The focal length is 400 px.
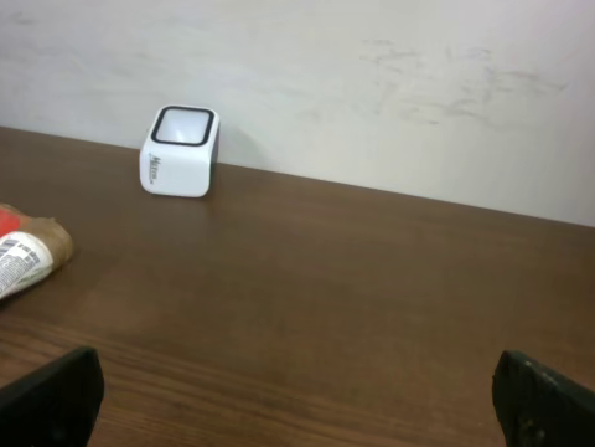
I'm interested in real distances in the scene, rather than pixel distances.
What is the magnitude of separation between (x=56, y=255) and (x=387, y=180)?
0.452 m

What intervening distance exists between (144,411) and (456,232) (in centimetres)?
43.1

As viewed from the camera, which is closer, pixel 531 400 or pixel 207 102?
pixel 531 400

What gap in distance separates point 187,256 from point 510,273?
0.365m

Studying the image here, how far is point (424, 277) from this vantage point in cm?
43.9

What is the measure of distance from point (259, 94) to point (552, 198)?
1.504ft

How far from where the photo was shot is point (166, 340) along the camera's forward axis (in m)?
0.320

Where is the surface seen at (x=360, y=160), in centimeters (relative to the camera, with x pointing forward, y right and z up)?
(61.3, 9.5, 9.5)

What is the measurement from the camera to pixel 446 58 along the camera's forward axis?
528 mm

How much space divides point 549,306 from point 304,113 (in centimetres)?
39.5

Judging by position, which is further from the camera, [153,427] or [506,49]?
[506,49]

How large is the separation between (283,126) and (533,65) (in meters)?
0.344

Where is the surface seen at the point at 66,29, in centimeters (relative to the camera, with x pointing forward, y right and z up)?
(59.1, -34.4, 28.9)

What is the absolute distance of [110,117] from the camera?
2.120ft

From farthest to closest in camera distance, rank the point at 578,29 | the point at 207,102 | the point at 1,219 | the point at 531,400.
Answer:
the point at 207,102, the point at 578,29, the point at 1,219, the point at 531,400

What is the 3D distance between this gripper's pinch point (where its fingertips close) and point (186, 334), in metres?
0.256

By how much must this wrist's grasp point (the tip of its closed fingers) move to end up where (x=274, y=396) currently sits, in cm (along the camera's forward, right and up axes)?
(19.2, -1.6, -8.9)

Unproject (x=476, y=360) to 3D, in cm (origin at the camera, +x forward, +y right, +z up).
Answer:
(34.0, 15.2, -11.6)

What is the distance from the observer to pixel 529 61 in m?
0.514

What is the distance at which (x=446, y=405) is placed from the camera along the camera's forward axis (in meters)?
0.296

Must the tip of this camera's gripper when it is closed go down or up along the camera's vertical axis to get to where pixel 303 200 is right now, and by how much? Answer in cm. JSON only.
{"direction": "up", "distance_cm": 6.7}

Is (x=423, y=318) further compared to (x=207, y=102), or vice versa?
(x=207, y=102)

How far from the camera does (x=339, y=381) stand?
30.4 centimetres

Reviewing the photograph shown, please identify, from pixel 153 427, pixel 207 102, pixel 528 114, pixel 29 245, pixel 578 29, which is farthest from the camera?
pixel 207 102

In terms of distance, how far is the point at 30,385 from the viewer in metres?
0.072

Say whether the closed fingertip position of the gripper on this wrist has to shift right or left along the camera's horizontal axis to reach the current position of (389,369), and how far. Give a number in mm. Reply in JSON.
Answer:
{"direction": "right", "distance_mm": 74}

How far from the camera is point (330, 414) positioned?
0.918 feet
